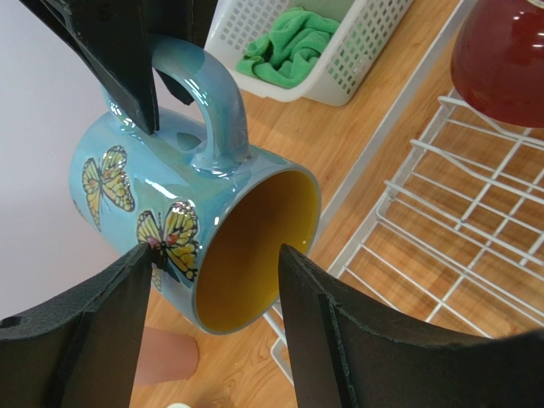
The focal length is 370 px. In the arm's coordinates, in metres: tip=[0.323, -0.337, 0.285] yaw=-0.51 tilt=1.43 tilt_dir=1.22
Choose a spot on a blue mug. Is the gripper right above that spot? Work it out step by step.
Blue mug: pixel (180, 188)
Going straight down, the gripper lands at: (215, 254)
Offset right in the picture ≈ 0.003 m
Offset up in the picture ≈ 0.021 m
Picture right, in the arm's axes = (cos(yaw), sin(yaw)) = (cos(-0.51), sin(-0.51)) = (0.873, -0.488)
Picture up, in the arm's axes = (-sin(yaw), cos(yaw)) = (0.488, 0.873)
Move = offset right * picture right + offset up * picture up = 0.003 * (0.873, -0.488) + 0.021 * (0.488, 0.873) = (0.013, 0.017) m
Goal = tip + move = (0.323, -0.337) + (0.013, 0.017) = (0.336, -0.320) m
Length of the move = sqrt(0.013^2 + 0.017^2) = 0.021 m
Lined up (within 0.02 m)? 0.021 >= 0.02, so no
